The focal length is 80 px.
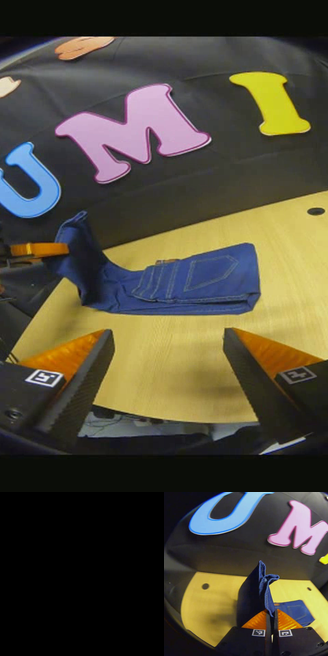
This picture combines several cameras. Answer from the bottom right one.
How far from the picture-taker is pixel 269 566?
0.443 metres

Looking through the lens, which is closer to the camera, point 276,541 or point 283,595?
point 276,541

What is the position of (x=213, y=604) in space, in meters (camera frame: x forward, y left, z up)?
(0.362, 0.196, -0.180)

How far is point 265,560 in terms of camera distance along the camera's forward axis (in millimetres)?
403

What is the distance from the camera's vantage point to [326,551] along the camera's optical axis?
11.26 inches

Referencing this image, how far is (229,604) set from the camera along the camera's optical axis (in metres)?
0.379

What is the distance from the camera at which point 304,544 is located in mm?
290

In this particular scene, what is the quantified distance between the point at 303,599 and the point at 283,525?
56.6cm

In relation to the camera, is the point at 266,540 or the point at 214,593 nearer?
the point at 266,540

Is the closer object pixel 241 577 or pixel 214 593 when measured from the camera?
pixel 214 593

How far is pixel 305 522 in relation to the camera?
19.8 centimetres

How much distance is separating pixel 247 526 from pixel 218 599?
1.408 ft

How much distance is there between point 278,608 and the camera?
346mm

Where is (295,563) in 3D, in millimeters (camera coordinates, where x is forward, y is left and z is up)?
(409, -309, 78)

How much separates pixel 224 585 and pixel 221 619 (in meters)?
0.247

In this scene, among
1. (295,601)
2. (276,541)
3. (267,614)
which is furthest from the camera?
(295,601)

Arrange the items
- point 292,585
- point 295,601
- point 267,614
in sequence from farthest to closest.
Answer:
point 292,585
point 295,601
point 267,614

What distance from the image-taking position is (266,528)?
263 mm

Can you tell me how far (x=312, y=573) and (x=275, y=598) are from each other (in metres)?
0.441

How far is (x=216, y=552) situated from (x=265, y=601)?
14.59 inches

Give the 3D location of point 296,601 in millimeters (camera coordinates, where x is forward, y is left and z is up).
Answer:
(385, -310, -210)

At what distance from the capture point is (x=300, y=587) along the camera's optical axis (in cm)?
51.1

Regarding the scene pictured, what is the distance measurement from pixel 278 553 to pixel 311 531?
0.236 meters
